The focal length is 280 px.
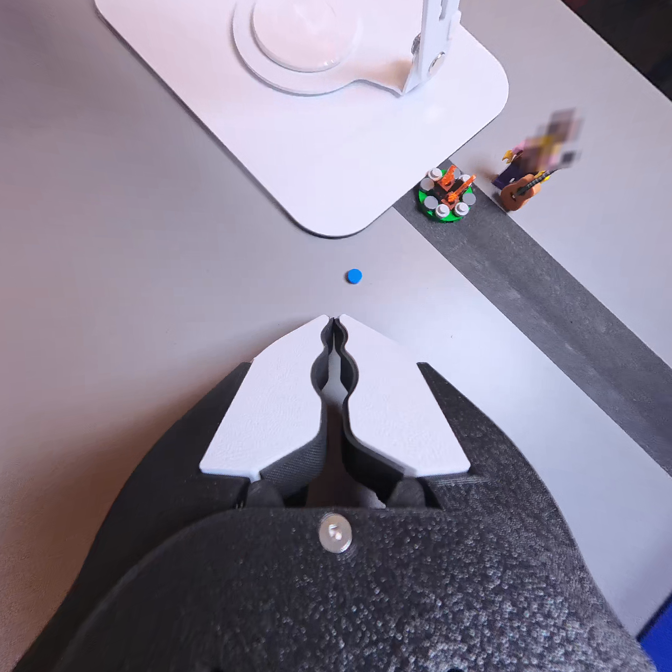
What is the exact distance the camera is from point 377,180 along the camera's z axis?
0.534ft

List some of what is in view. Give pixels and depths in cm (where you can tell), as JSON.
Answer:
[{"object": "clear dome", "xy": [306, 32]}, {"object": "guitar", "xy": [520, 183]}, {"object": "small green campfire build", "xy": [446, 195], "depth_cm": 16.0}, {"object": "dark strip", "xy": [545, 291], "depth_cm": 16.4}]

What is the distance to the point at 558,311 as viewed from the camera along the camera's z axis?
162mm

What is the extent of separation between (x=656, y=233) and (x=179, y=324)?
0.286 meters

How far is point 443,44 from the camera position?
0.475ft

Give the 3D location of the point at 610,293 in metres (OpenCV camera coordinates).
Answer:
(0.161, -0.025, 0.166)

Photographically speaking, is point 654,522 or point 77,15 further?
point 77,15

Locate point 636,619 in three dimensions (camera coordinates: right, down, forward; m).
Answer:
(0.150, 0.142, 0.141)

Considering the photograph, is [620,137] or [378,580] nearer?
[378,580]

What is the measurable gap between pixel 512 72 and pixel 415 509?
0.855 feet

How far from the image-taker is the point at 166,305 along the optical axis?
15.0cm

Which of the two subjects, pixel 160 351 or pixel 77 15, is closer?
pixel 160 351

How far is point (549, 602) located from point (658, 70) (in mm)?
383

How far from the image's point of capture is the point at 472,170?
0.564 feet

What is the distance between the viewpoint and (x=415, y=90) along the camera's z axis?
17.2cm

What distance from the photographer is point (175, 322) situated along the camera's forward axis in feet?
0.489

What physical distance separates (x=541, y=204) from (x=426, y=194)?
2.84 inches

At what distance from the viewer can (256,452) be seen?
0.067 m
